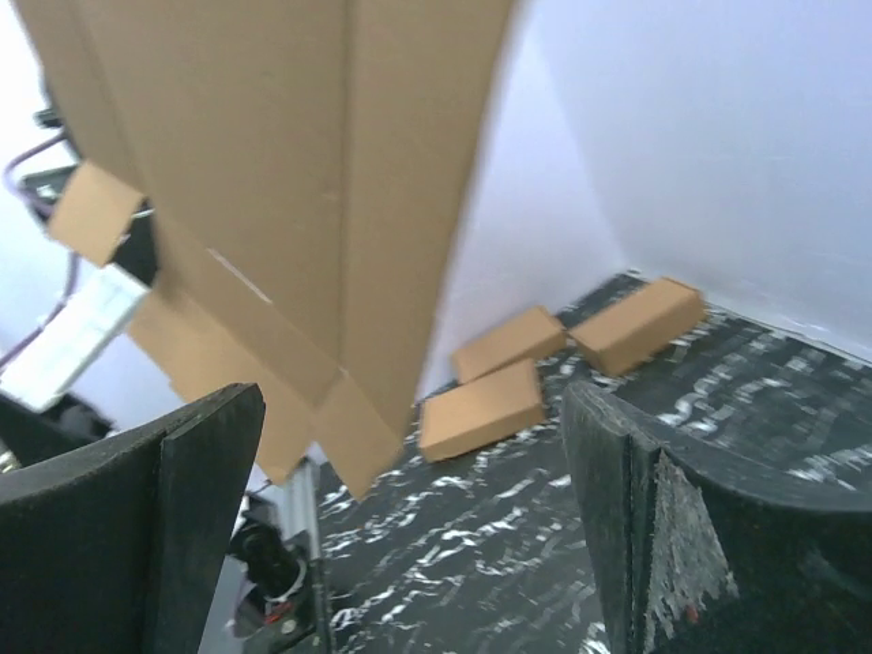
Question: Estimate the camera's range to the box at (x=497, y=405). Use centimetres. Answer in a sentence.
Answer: The camera is separated from the box at (x=497, y=405) by 83 centimetres.

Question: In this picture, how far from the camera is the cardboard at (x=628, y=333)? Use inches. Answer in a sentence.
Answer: The range from the camera to the cardboard at (x=628, y=333) is 31 inches.

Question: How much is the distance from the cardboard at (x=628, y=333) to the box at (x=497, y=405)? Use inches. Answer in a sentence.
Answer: The distance of the cardboard at (x=628, y=333) from the box at (x=497, y=405) is about 9 inches.

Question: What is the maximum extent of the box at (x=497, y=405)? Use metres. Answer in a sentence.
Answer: End to end, the box at (x=497, y=405) spans about 0.20 metres.

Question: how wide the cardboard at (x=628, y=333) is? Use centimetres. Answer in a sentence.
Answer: The span of the cardboard at (x=628, y=333) from edge to edge is 10 centimetres.

